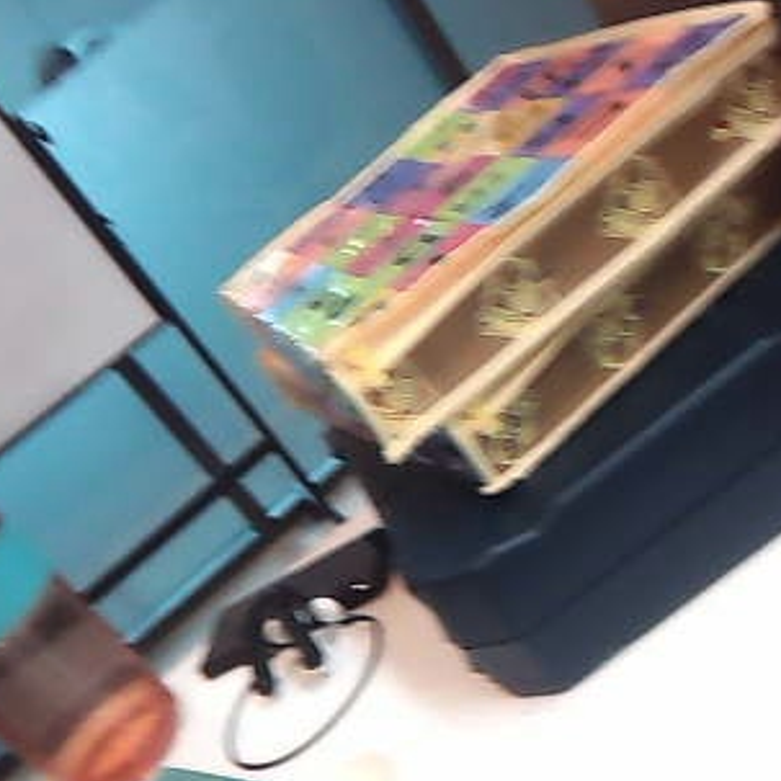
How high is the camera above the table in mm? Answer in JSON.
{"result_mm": 343}
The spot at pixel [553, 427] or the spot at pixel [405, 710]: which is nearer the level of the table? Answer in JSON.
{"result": "spot at pixel [405, 710]"}
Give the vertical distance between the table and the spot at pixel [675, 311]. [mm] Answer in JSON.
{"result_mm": 99}
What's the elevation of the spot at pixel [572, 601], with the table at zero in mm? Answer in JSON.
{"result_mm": 44}
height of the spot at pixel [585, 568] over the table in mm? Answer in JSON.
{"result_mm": 54}
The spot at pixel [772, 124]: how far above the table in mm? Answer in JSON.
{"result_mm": 149}
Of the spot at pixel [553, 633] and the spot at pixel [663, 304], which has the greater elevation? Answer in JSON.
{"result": "spot at pixel [663, 304]"}
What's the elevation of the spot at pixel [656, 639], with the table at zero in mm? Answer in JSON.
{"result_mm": 0}
